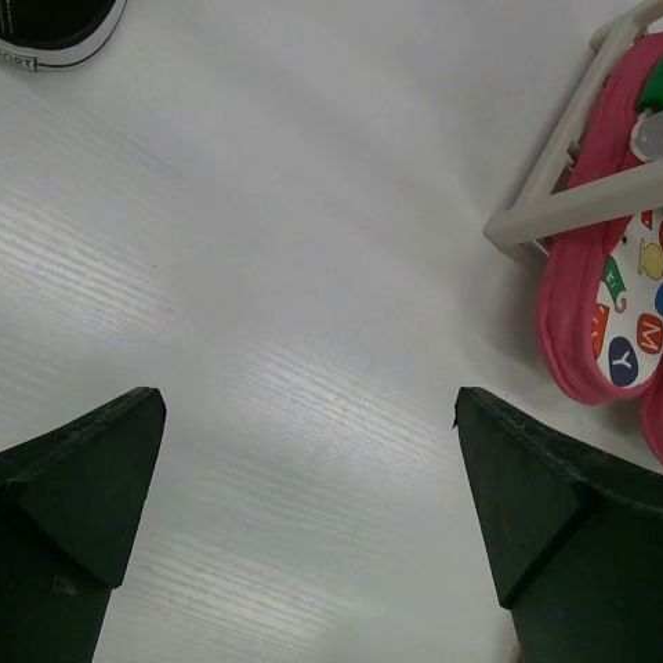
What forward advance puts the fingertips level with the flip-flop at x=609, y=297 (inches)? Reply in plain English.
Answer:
Projected onto the approach axis, the distance from the fingertips to the flip-flop at x=609, y=297 comes to 4.5 in.
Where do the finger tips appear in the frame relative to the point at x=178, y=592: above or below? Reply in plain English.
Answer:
The finger tips appear above the point at x=178, y=592 in the frame.
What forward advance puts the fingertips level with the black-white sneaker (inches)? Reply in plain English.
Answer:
Projected onto the approach axis, the distance from the fingertips to the black-white sneaker comes to 5.8 in.
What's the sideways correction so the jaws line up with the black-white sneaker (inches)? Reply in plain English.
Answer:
Centering the tool tip on the black-white sneaker calls for a sideways translation of 4.4 in to the left.
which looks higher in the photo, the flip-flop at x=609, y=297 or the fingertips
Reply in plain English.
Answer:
The flip-flop at x=609, y=297 is higher in the photo.
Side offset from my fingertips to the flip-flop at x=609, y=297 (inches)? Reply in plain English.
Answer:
With respect to the gripper tips, the lateral displacement of the flip-flop at x=609, y=297 is 6.1 in to the right.
